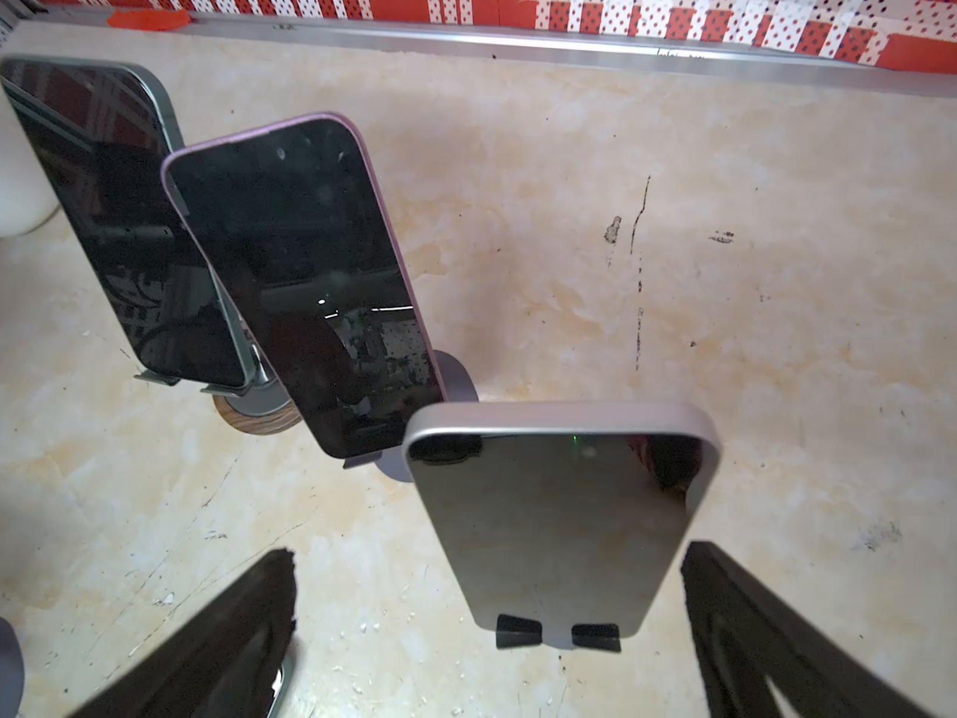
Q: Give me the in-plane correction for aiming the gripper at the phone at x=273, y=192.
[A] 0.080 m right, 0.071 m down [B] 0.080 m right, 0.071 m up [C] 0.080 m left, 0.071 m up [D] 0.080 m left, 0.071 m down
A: C
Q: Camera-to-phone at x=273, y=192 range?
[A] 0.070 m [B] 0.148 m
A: B
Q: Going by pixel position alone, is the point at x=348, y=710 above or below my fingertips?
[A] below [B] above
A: A
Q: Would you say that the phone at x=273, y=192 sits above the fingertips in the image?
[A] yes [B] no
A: A
